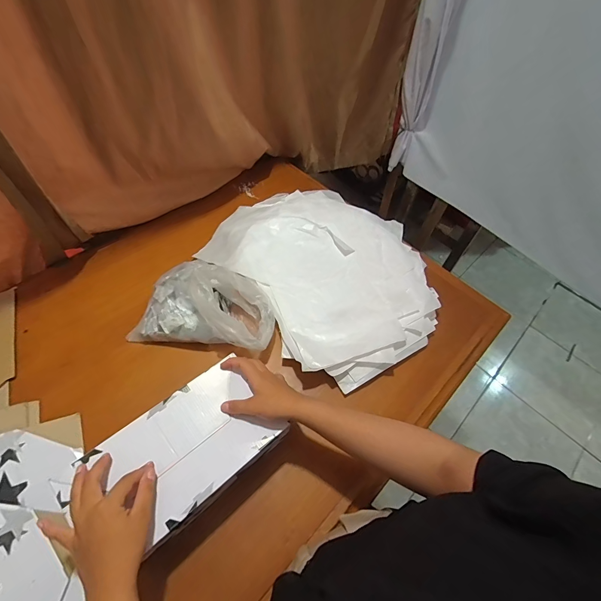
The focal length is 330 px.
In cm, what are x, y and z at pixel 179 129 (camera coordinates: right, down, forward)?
(-24.7, -34.9, 66.6)

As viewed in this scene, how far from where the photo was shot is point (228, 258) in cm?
74.0

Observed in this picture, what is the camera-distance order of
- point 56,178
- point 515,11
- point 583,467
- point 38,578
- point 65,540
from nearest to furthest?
point 65,540
point 38,578
point 56,178
point 515,11
point 583,467

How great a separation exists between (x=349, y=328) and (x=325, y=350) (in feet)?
0.242

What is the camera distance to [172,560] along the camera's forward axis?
47.3 cm

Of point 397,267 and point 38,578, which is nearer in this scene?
point 38,578

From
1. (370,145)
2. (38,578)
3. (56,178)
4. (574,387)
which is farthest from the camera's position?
(574,387)

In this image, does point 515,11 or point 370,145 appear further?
point 370,145

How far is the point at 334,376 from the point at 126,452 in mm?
350

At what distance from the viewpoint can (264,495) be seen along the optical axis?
0.525 m

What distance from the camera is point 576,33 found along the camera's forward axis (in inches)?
19.80

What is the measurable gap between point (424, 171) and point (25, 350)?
110.9cm

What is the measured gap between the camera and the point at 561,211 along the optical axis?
0.776m

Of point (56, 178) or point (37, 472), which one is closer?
point (37, 472)

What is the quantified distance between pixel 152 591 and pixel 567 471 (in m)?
1.558

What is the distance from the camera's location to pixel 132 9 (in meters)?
0.478

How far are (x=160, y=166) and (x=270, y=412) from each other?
597mm

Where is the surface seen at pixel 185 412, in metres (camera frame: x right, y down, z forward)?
(-0.170, 0.166, 0.489)

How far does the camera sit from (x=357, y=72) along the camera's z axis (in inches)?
35.66

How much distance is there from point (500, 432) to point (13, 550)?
155.0 centimetres

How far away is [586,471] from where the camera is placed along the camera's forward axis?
1.326 metres

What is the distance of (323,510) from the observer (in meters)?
0.517

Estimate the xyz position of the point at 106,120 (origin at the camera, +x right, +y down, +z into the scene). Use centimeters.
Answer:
(-36.1, -33.5, 60.7)
